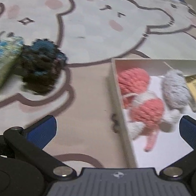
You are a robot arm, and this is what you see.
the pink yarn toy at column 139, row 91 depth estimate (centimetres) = 31.0
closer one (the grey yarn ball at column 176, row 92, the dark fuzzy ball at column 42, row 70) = dark fuzzy ball
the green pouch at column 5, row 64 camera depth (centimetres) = 23.9
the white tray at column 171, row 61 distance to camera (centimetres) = 37.2
